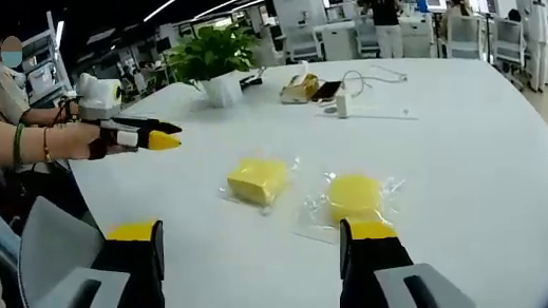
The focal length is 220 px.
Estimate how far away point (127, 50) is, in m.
4.960
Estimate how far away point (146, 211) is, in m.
0.423
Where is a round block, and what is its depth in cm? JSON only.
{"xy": [354, 196], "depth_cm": 26.8}
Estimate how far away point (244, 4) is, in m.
5.272
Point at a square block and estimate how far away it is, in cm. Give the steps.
Position in the image: (257, 181)
Edges: (227, 177), (284, 185)
Size in the image = sqrt((284 - 227)**2 + (185 - 177)**2) = 58 px
Actual size ~ 10.3 cm
Distance = focal length * actual size / size in the image = 220 * 10.3 / 58 = 39.1 cm
